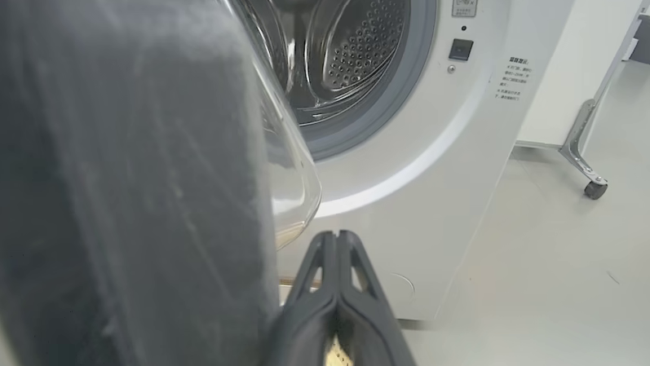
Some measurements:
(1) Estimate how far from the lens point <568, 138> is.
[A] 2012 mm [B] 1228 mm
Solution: B
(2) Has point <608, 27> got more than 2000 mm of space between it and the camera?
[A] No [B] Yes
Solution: A
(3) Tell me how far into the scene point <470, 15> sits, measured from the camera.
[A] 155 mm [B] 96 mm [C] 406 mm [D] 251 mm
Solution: C
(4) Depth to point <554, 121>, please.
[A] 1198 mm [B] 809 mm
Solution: A
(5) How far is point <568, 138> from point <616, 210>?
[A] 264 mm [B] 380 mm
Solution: A
